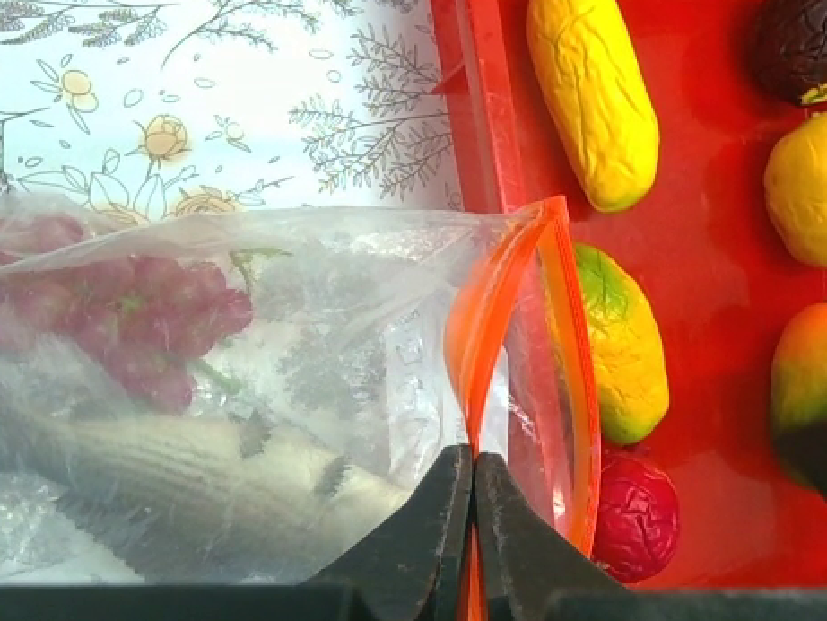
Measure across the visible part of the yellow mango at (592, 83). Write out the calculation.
Real size ≈ 4.8 cm
Edges: (544, 100), (639, 68)
Size in the image = √((639 - 544)² + (100 - 68)²) = 100 px
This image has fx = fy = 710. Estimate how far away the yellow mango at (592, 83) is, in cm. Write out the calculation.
Depth = focal length × real size / size in the image = 710 × 4.8 / 100 = 34.1 cm
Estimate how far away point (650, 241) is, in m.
0.408
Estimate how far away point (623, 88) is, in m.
0.339
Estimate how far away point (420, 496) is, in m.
0.112
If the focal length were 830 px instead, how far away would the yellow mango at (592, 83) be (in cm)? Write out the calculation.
Depth = focal length × real size / size in the image = 830 × 4.8 / 100 = 39.8 cm
